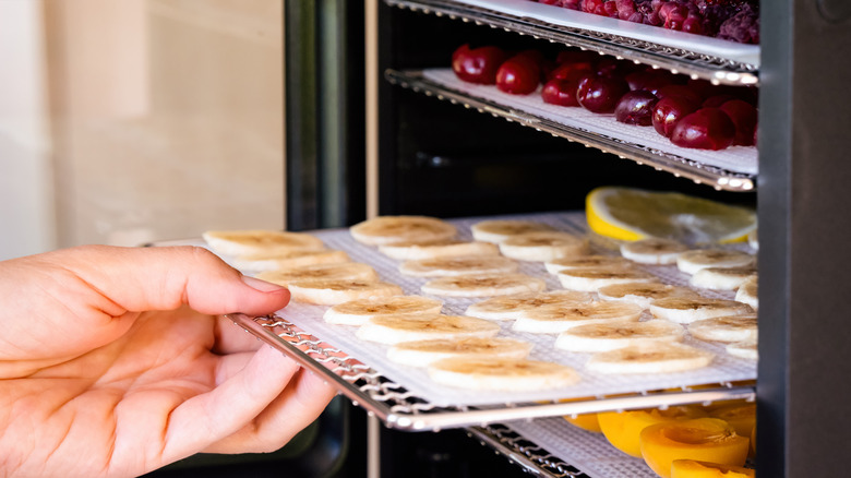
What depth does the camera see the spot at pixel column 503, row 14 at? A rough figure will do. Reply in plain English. From where the picture was taken, the spot at pixel column 503, row 14 is about 57 centimeters away.
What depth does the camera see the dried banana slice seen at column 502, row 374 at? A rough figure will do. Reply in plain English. From where the picture was taken, the dried banana slice seen at column 502, row 374 is about 46 centimeters away.
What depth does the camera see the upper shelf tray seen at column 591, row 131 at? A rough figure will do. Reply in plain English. From where the picture was taken, the upper shelf tray seen at column 591, row 131 is about 54 centimeters away.
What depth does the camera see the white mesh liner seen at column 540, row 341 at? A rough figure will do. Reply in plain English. From where the picture was taken, the white mesh liner seen at column 540, row 341 is about 51 centimeters away.
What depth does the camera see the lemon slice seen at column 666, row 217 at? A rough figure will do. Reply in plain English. From where the picture was taken, the lemon slice seen at column 666, row 217 is about 67 centimeters away.
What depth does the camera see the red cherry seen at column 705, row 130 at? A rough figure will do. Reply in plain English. From where the picture was taken, the red cherry seen at column 705, row 130 is about 49 centimeters away.
